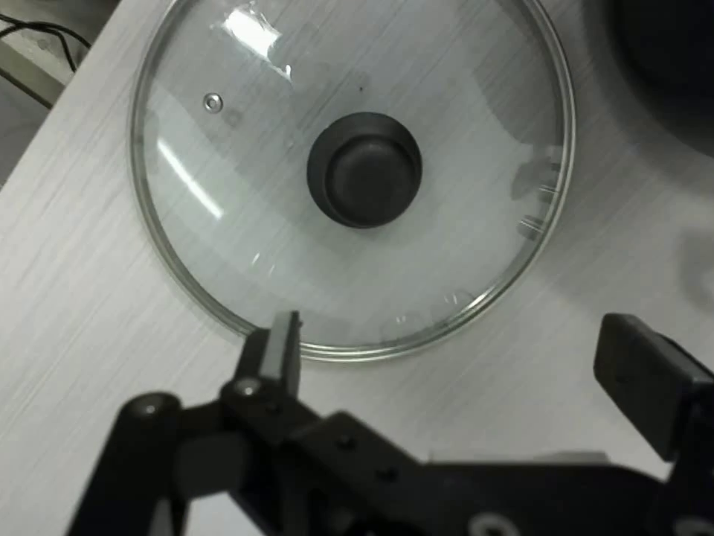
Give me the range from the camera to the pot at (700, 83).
Its depth is about 9.0 in.
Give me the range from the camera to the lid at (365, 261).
Its depth is about 13.1 in.
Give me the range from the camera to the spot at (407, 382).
Its depth is about 14.5 in.
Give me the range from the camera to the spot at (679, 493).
Its depth is about 3.2 in.
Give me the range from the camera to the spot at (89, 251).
Its depth is about 12.3 in.
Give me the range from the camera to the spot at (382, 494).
Its depth is about 3.2 in.
